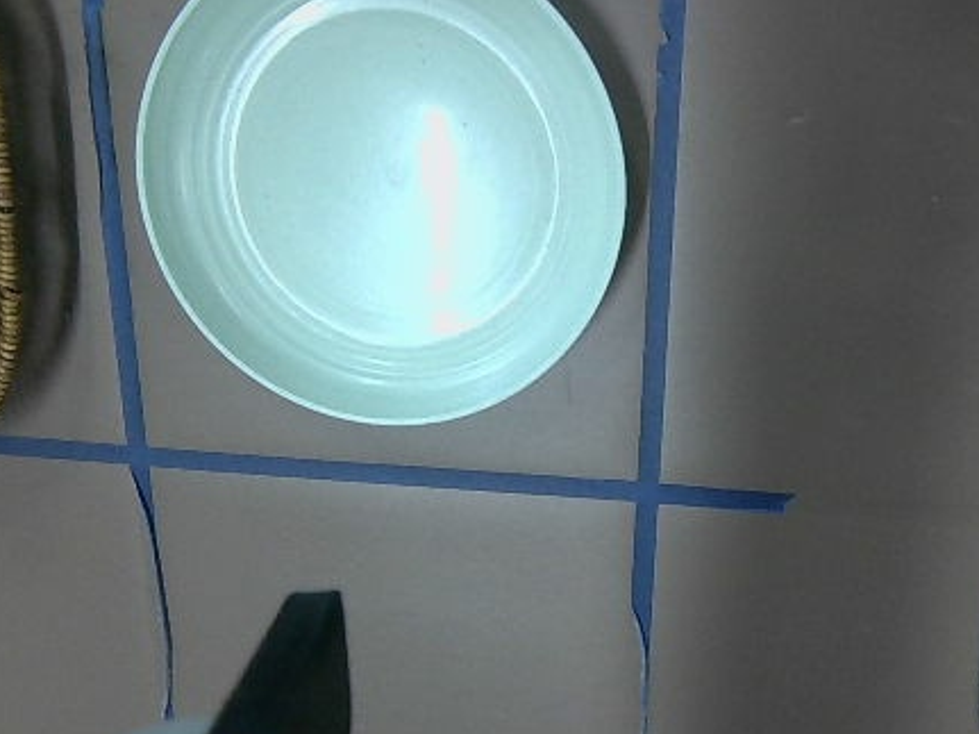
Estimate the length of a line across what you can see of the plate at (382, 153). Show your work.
Real span ≈ 19.4 cm
Opposite edges: (139, 172), (623, 172)
Apparent span = 623 − 139 = 484 px
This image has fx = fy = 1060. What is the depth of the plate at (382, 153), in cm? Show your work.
Distance from the camera = focal length × real span ÷ apparent span = 1060 × 19.4 ÷ 484 = 42.5 cm
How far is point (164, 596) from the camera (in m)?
0.515
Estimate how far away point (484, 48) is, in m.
0.409
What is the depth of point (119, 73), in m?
0.439
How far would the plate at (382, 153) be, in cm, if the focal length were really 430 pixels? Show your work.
Distance from the camera = focal length × real span ÷ apparent span = 430 × 19.4 ÷ 484 = 17.2 cm
